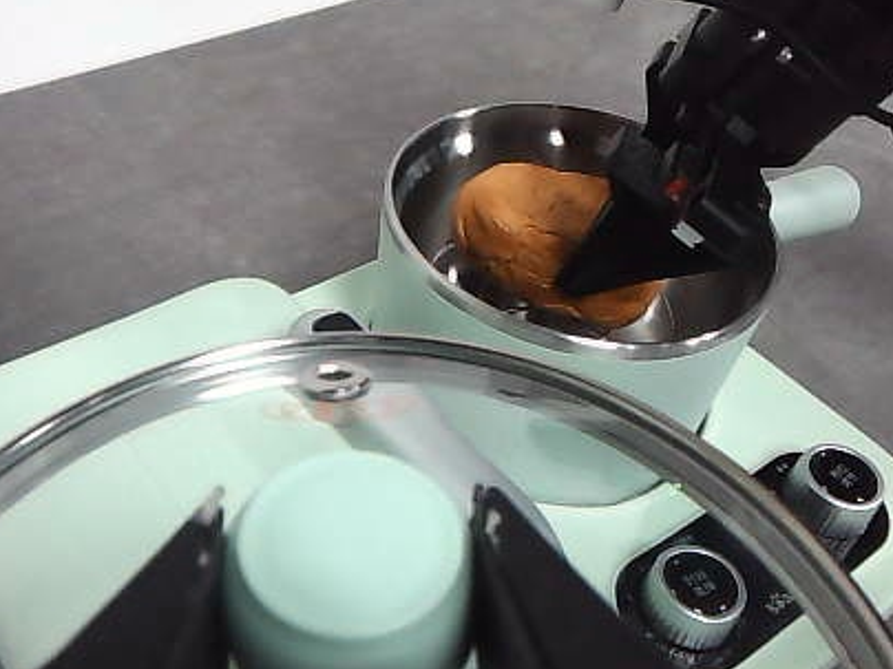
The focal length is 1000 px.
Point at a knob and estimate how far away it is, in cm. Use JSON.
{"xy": [695, 592], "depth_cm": 35.2}
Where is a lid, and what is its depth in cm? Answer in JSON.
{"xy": [268, 577], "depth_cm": 10.9}
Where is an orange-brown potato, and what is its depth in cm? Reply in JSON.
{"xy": [522, 217], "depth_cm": 41.7}
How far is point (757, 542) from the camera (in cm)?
16.8
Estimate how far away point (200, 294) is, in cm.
43.3
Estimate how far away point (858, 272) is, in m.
0.61
